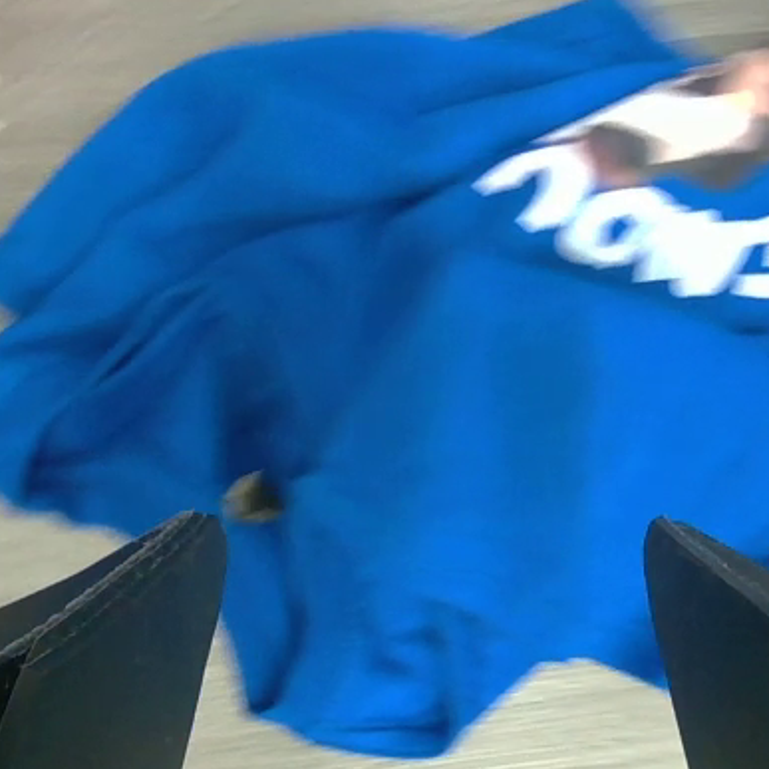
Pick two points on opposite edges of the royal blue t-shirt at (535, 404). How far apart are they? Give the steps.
True size ≈ 20.1 cm
Opposite edges: (484, 34), (571, 658)
Size in the image = √((571 - 484)² + (658 - 34)²) = 630 px
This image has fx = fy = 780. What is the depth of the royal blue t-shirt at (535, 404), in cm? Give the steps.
Depth = focal length × true size / size in the image = 780 × 20.1 / 630 = 24.9 cm
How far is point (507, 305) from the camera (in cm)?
23.4
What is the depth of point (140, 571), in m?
0.111
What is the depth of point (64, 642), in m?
0.086
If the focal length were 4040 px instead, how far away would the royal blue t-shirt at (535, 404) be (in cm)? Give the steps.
Depth = focal length × true size / size in the image = 4040 × 20.1 / 630 = 128.9 cm
